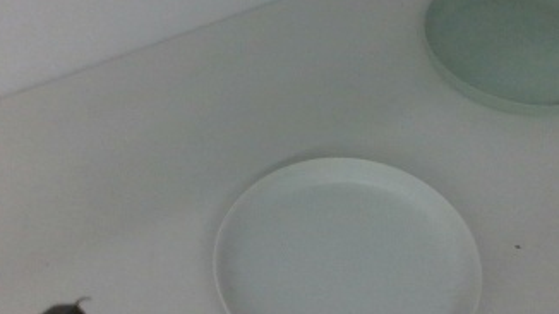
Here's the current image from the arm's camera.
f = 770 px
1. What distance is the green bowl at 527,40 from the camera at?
About 0.71 m.
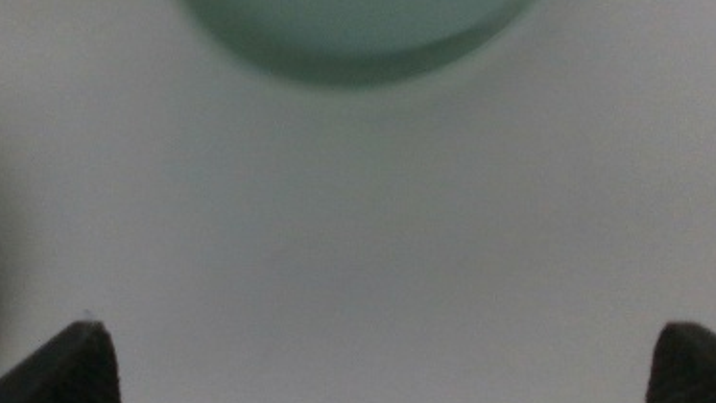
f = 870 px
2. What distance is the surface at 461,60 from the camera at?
About 0.35 m.
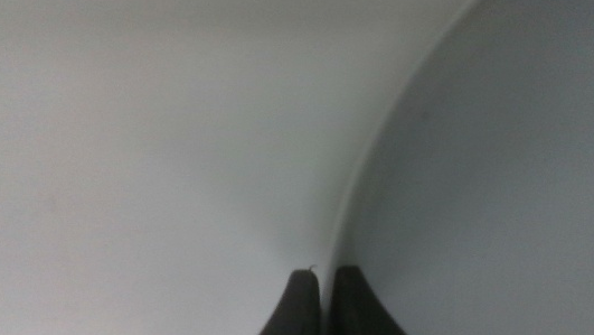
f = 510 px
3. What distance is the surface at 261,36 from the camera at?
About 0.12 m.
